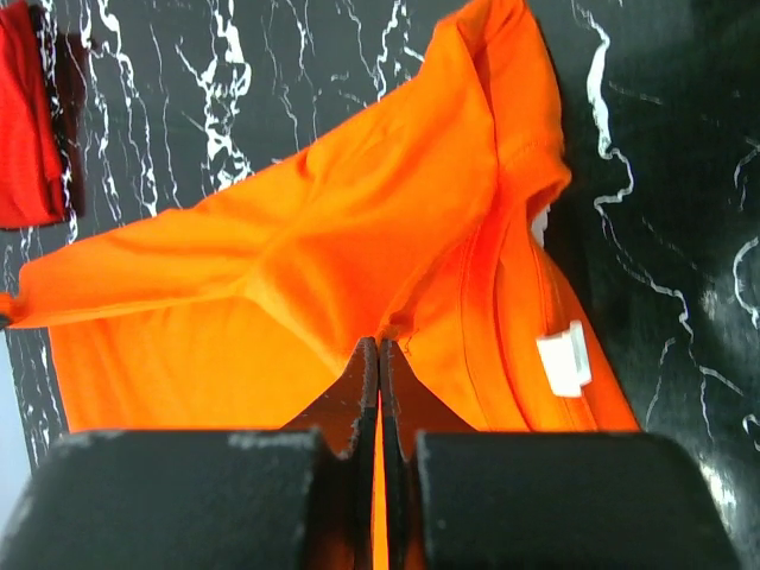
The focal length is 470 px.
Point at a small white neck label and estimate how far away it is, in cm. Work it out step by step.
Position in the image: (563, 350)
Opposite edges: (559, 333), (571, 397)
Apparent size = sqrt((571 - 559)**2 + (397 - 333)**2) = 65 px
Physical size ~ 2.8 cm
Distance from the camera = focal length * physical size / apparent size = 470 * 2.8 / 65 = 20.2 cm
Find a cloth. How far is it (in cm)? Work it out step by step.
Position in the image: (30, 159)
Opposite edges: (32, 29), (32, 225)
Apparent size = 225 - 29 = 196 px
Physical size ~ 19.9 cm
Distance from the camera = focal length * physical size / apparent size = 470 * 19.9 / 196 = 47.7 cm
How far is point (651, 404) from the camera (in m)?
0.209
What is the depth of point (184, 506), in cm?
3.1
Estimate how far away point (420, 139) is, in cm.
23.1
